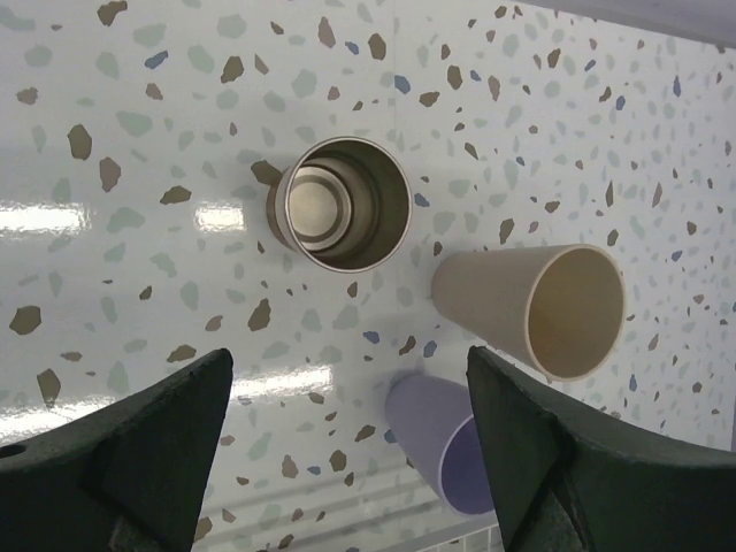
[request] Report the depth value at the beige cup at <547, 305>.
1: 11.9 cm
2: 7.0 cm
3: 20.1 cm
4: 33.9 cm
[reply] 4
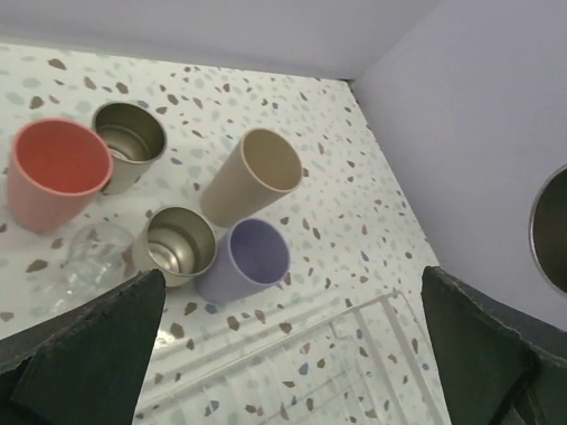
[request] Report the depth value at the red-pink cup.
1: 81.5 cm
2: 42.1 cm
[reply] 2
